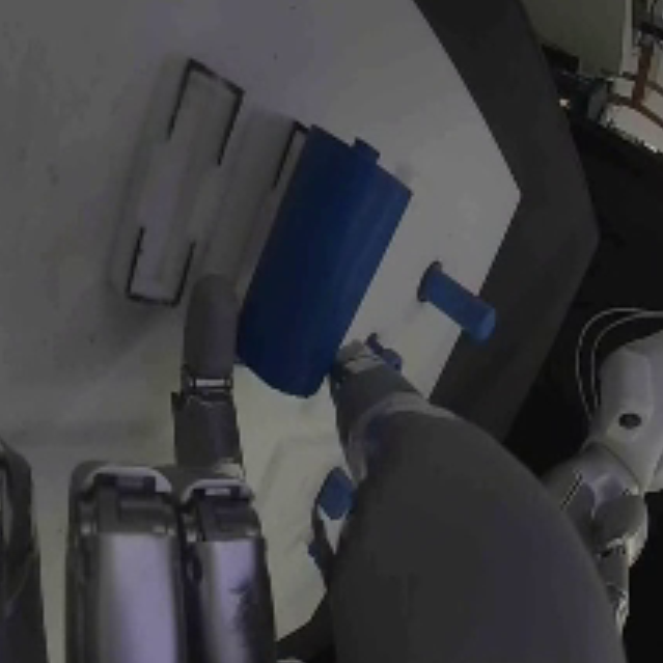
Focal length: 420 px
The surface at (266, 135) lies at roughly 12.2 cm from the camera.
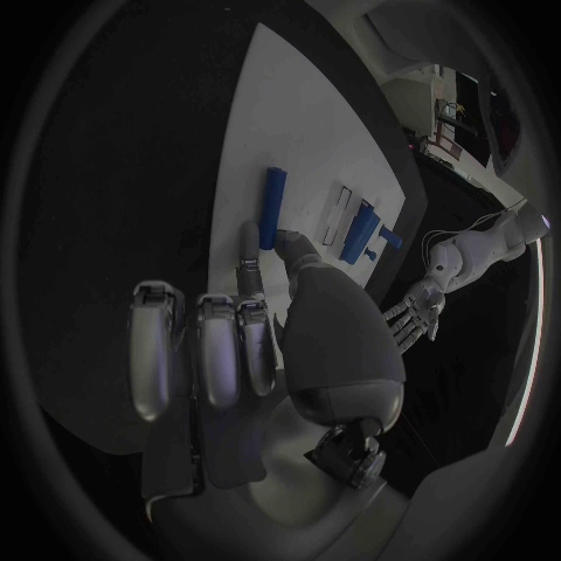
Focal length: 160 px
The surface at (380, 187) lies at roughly 19.6 cm from the camera.
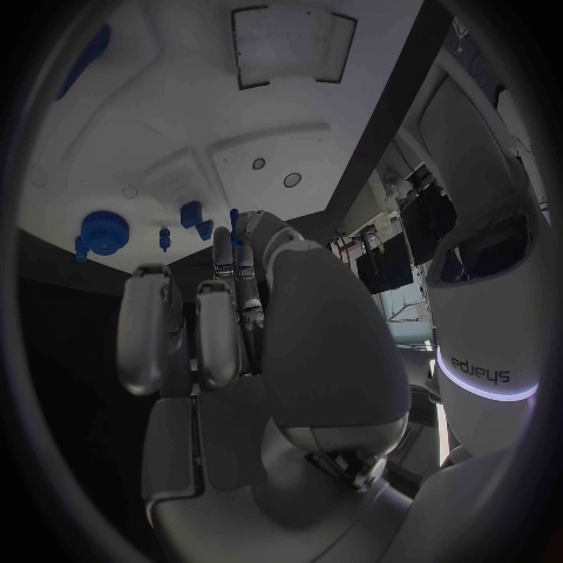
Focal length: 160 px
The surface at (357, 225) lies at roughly 119.3 cm from the camera.
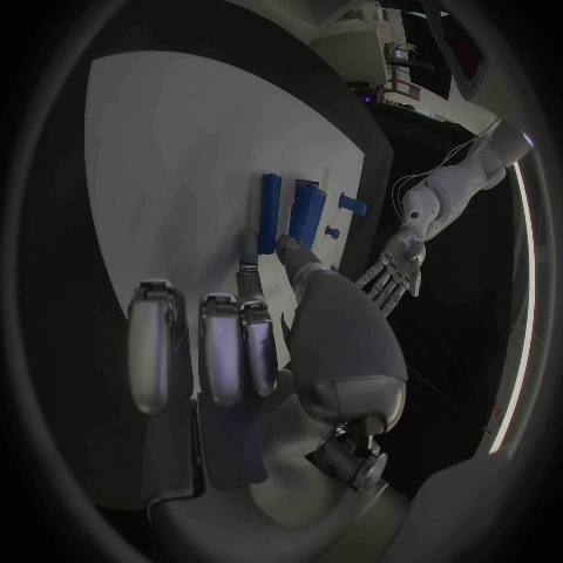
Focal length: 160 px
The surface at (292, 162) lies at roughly 14.2 cm from the camera.
